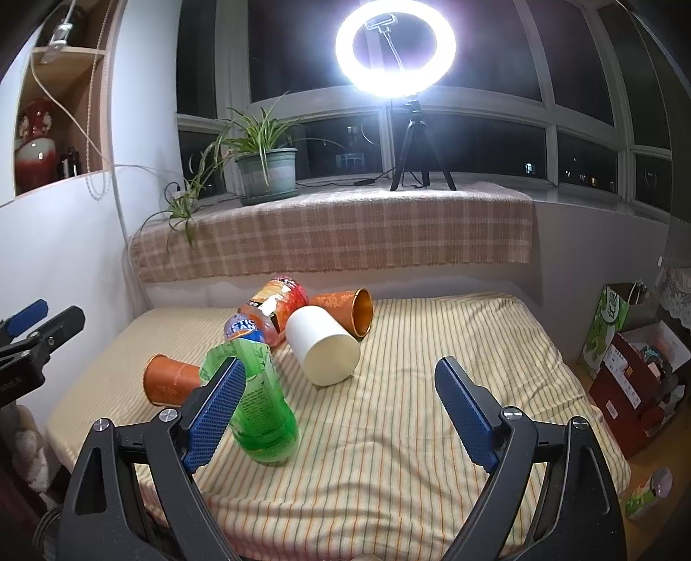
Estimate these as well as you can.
Q: How far back from the lens is pixel [498, 277]? Tell me briefly.
A: Along the camera's viewing axis, pixel [498, 277] is 47 centimeters out.
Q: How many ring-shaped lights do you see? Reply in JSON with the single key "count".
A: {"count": 1}
Q: which is deeper pixel [245, 482] or pixel [369, 398]
Use a full sentence.
A: Between pixel [245, 482] and pixel [369, 398], the object deeper in the scene is pixel [369, 398].
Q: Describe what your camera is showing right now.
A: Gripper fingers reach over a striped cloth holding a green bottle, other drink containers and cups, with a plant and a lit ring light on a windowsill behind and dark windows beyond.
Q: whether the white cup at pixel [324, 348] is farther from the viewer than the green bottle at pixel [259, 410]
Write 1 for yes and 0 for no.
A: 1
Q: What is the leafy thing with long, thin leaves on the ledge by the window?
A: A potted plant
Q: How far does pixel [416, 284] lie from the point of view of this shot? Tell me briefly.
A: Measured from the camera, pixel [416, 284] is 49 centimeters away.
